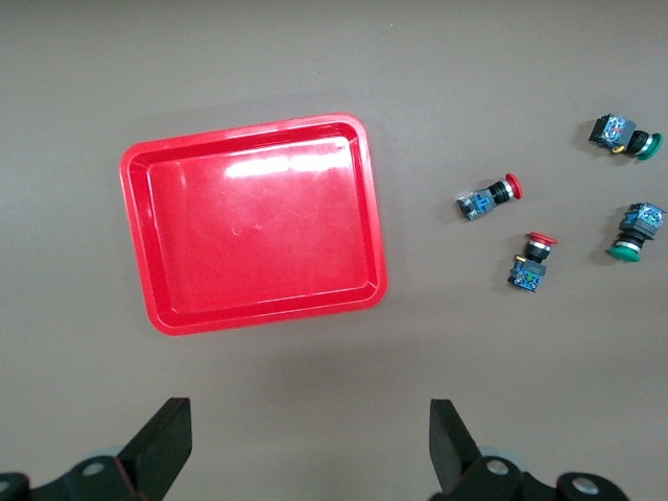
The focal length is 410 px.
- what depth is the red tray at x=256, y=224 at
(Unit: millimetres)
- about 568 millimetres
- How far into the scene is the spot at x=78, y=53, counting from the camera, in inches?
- about 21.3 inches
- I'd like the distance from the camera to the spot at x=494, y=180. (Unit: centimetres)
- about 56.4 centimetres
